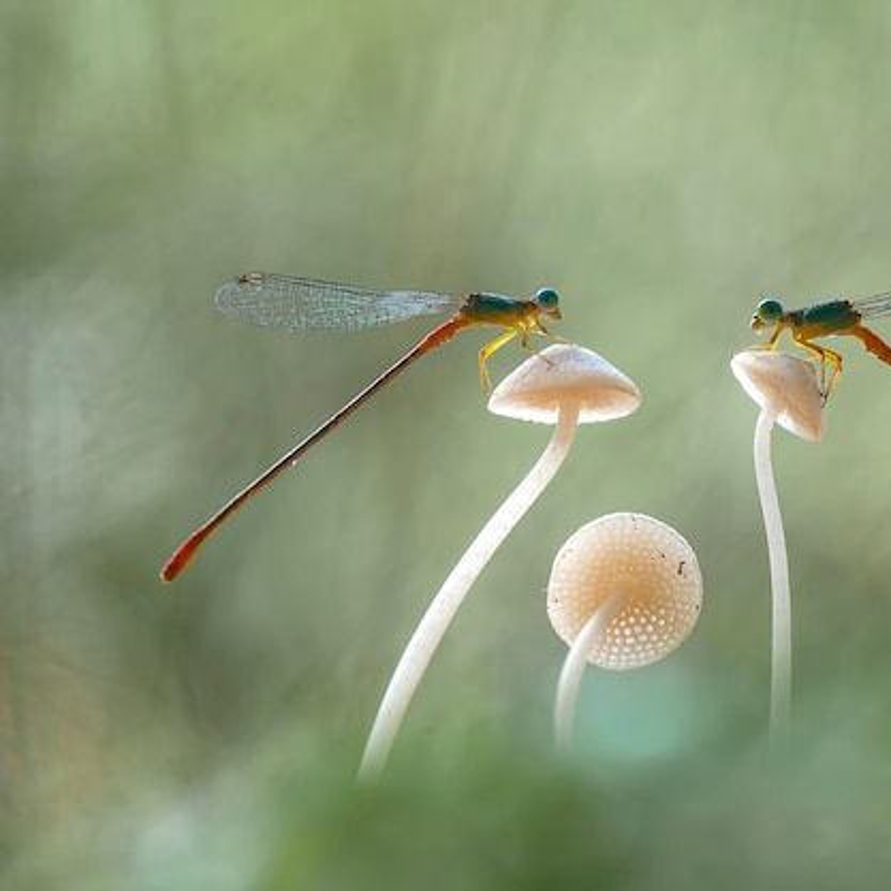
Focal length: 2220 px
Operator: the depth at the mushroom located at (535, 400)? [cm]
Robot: 18cm
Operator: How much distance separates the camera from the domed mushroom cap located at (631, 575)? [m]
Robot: 0.17m
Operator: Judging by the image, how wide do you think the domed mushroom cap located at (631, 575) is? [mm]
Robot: 12mm
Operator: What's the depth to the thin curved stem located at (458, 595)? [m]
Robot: 0.17m
